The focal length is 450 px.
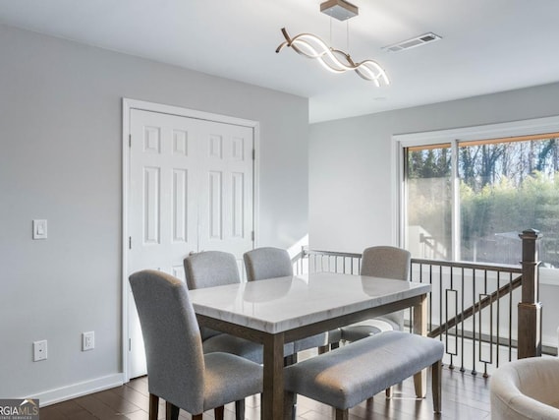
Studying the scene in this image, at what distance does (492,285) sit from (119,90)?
4.02 metres

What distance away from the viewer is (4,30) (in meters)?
2.93

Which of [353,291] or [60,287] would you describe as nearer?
[353,291]

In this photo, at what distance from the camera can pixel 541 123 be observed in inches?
171

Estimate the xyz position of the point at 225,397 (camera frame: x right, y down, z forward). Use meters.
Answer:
(-0.24, 0.83, 2.03)

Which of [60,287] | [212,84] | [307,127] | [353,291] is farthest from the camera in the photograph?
[307,127]

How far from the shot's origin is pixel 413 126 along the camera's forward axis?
5.34 m

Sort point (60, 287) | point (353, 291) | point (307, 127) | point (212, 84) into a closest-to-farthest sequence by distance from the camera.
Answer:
point (353, 291), point (60, 287), point (212, 84), point (307, 127)

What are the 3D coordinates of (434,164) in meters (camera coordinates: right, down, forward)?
(1.82, -0.53, 5.28)

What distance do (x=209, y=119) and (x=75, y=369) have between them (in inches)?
87.2

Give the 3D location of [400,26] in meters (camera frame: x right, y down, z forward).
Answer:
(0.77, -1.17, 2.88)

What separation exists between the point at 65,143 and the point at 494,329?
445 cm

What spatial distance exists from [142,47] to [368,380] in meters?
2.72

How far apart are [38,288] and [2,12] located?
5.65 feet

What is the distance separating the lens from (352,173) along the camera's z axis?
19.5 ft

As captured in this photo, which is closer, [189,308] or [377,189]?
[189,308]

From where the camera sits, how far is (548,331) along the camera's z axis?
4307 mm

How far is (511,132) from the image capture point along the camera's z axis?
182 inches

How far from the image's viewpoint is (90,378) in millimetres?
3285

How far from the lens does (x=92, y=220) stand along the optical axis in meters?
3.30

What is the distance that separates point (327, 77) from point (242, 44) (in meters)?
1.06

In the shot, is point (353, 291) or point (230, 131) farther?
point (230, 131)

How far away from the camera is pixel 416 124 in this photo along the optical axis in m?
5.31
